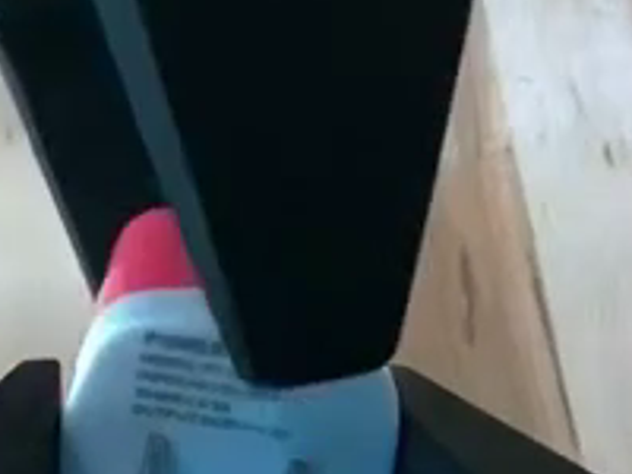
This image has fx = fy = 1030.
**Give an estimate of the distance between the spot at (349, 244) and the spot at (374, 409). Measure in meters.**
From the spot at (349, 244) to the spot at (374, 409) it is 0.021 m.

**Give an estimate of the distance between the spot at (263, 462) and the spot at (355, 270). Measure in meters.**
From the spot at (263, 462) to the spot at (355, 270) it is 0.023 m.

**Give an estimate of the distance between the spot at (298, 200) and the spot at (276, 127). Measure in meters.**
From the spot at (298, 200) to the spot at (276, 127) it is 0.006 m.

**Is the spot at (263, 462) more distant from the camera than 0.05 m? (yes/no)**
Yes.

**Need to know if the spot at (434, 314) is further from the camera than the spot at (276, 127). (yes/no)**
Yes.

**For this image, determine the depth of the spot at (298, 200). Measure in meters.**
From the viewpoint of this photo, the spot at (298, 200) is 0.072 m away.

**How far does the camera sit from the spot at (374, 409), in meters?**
Relative to the camera, the spot at (374, 409) sits at a depth of 0.090 m.

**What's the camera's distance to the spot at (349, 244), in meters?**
The z-distance from the camera to the spot at (349, 244) is 0.075 m.

